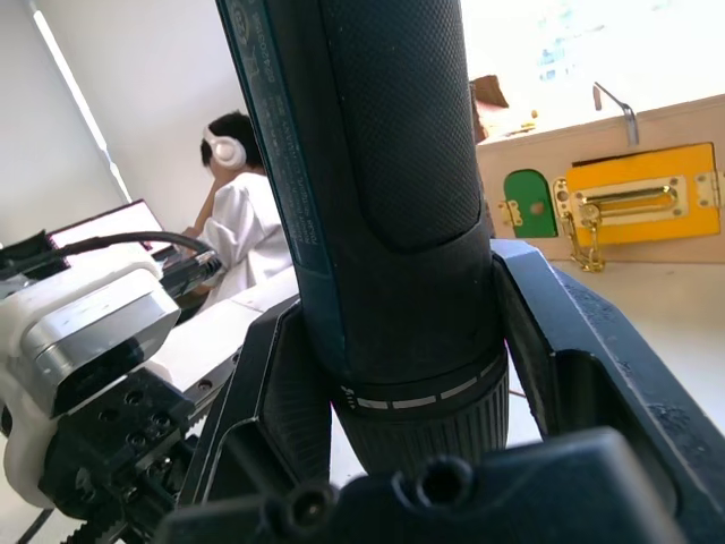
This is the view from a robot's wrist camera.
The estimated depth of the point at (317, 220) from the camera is 6.6 centimeters.
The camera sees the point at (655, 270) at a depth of 35.3 centimeters.
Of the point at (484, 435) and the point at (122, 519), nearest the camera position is the point at (484, 435).
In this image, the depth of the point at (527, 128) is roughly 39.8 centimeters.
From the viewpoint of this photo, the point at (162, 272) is 15.3 centimeters away.
